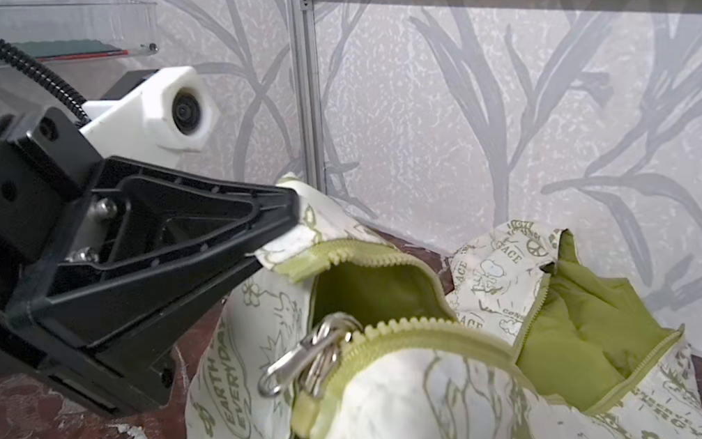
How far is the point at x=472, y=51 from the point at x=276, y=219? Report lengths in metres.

About 0.567 m

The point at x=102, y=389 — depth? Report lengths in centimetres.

About 17.4 cm

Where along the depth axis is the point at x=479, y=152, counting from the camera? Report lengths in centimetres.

About 69.4 cm

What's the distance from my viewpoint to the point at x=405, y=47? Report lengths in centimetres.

About 71.9 cm

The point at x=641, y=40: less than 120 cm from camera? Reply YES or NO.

YES

